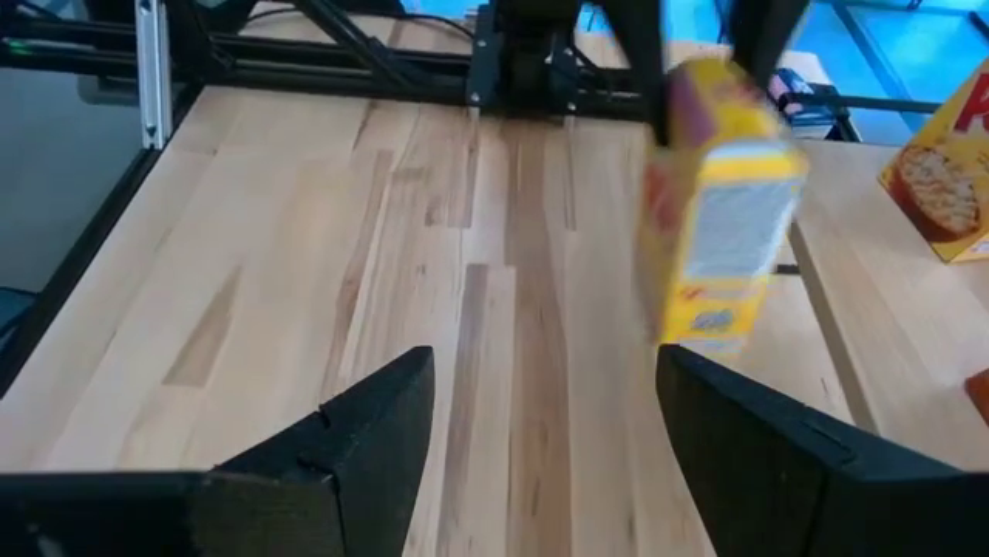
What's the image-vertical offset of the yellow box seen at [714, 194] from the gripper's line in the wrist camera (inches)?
0.8 inches up
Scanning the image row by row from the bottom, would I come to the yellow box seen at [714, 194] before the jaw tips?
No
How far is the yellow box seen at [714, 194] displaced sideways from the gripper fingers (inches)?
2.6 inches to the right
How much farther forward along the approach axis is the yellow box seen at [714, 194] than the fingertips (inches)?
Approx. 3.3 inches
